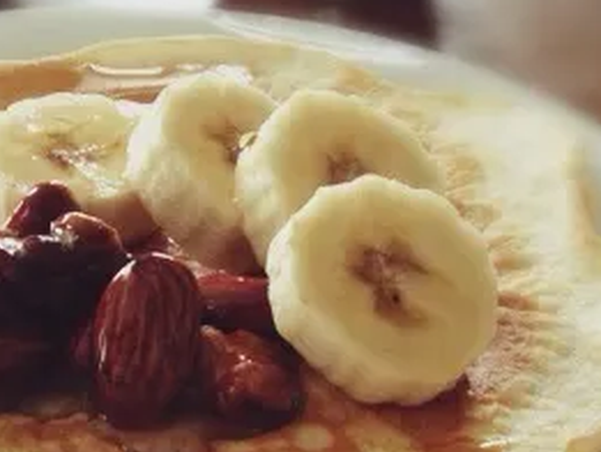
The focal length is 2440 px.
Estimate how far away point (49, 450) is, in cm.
35.9
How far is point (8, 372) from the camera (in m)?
0.367
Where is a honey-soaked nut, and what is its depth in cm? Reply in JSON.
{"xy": [143, 340], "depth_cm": 35.9}
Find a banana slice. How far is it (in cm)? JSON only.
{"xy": [383, 289], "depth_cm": 37.1}
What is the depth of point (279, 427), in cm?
36.4
